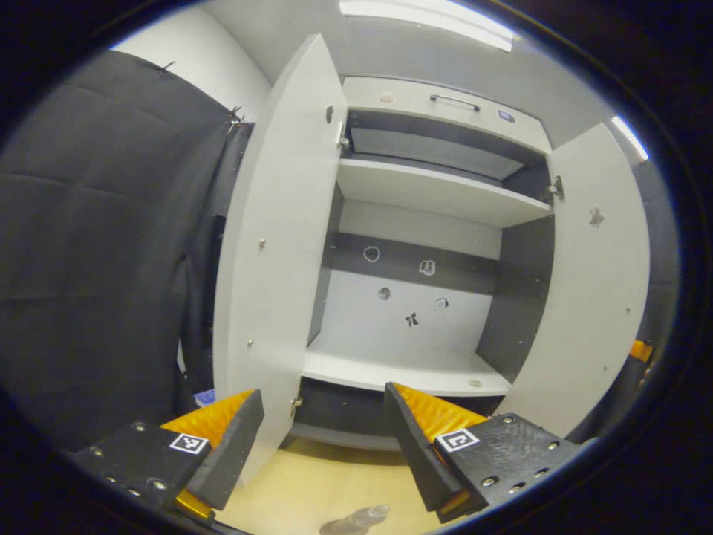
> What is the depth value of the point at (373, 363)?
From where the picture was taken, the point at (373, 363) is about 511 mm away.
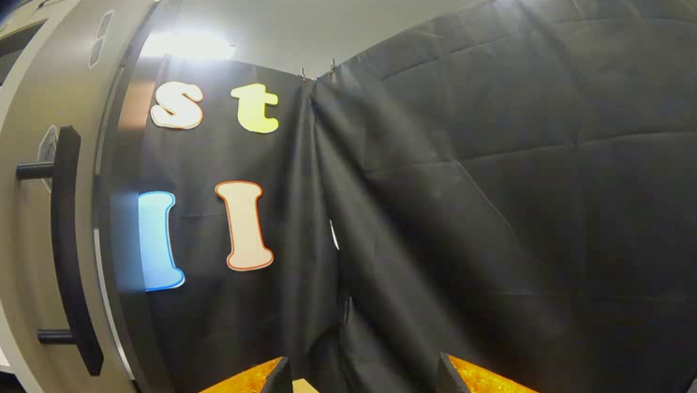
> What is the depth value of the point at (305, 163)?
From where the picture was taken, the point at (305, 163) is about 1132 mm away.
